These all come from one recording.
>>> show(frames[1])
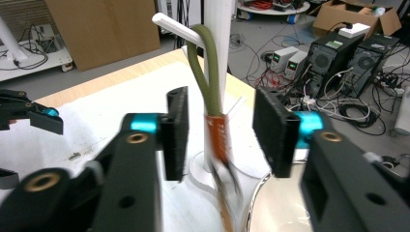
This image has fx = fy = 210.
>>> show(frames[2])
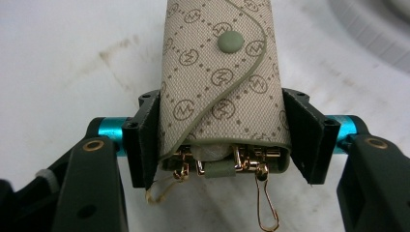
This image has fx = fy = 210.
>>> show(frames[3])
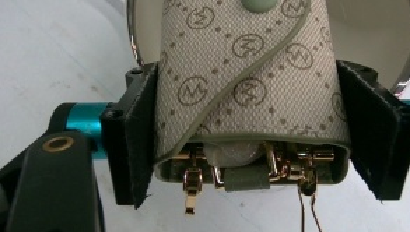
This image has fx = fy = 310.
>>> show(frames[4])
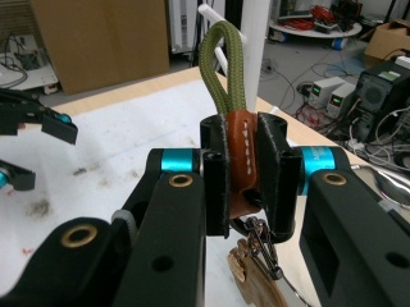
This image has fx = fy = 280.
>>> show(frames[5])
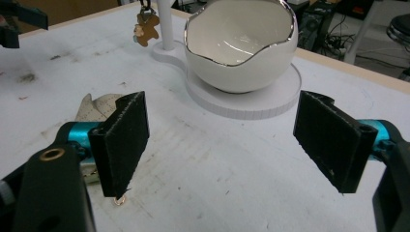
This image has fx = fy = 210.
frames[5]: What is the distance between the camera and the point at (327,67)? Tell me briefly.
Estimated at 0.342 m.
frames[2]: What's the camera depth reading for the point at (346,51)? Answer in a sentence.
The camera is 0.150 m from the point at (346,51).
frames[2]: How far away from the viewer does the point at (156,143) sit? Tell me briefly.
0.089 m.
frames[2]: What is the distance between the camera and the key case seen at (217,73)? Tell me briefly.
0.089 m or so.
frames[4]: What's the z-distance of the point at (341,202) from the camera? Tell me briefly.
Close to 0.064 m.
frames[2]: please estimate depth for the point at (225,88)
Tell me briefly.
0.086 m.
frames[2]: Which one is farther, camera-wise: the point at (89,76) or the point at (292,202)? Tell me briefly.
Probably the point at (89,76).
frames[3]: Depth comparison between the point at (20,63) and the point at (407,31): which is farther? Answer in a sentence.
I think the point at (20,63).
